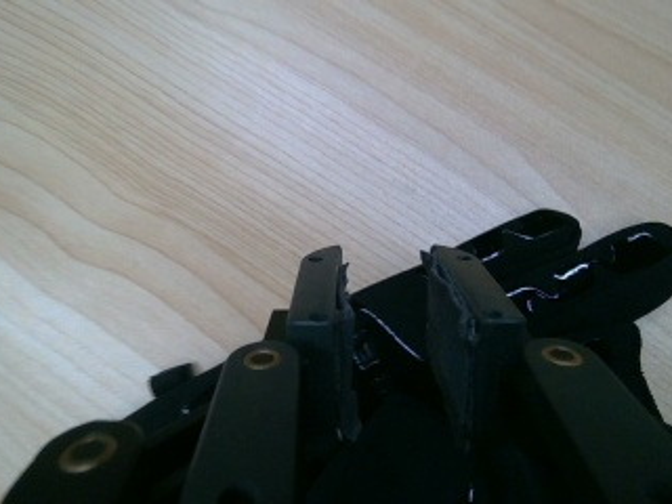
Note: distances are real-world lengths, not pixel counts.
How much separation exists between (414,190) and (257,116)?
6.8 cm

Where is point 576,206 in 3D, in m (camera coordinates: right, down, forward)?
(0.089, -0.017, 0.166)

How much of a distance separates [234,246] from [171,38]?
0.095 metres

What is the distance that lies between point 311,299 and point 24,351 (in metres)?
0.136

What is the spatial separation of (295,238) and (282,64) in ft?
0.242

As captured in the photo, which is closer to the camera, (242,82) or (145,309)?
(145,309)

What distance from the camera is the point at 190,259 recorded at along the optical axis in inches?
6.59

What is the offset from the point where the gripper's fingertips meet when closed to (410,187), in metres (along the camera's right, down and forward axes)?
(0.016, -0.030, 0.058)

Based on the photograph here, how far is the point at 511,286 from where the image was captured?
0.141 m

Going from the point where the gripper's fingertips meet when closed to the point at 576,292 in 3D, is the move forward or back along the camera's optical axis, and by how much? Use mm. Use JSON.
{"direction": "forward", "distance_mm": 31}

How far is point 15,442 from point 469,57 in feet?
0.713

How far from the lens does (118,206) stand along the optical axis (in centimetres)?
17.4

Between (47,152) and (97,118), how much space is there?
0.023 meters

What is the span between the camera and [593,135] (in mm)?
172

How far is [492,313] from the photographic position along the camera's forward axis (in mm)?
73

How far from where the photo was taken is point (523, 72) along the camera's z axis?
0.589 feet

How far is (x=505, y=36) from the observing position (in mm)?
184

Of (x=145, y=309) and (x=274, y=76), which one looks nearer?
(x=145, y=309)

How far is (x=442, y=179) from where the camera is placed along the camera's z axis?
17.0cm

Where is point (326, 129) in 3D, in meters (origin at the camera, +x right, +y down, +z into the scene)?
(-0.004, -0.048, 0.177)

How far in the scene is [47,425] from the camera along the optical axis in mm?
156

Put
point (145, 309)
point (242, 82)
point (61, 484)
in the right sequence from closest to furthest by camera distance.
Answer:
point (61, 484) → point (145, 309) → point (242, 82)

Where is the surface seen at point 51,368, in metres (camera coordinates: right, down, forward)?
(-0.099, 0.041, 0.161)

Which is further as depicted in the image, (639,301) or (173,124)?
(173,124)

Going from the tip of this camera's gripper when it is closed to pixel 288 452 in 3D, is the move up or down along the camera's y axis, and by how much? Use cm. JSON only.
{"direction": "down", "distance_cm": 1.6}

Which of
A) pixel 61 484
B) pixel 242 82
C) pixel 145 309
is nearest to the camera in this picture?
pixel 61 484

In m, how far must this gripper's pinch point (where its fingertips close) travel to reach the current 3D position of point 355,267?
0.051
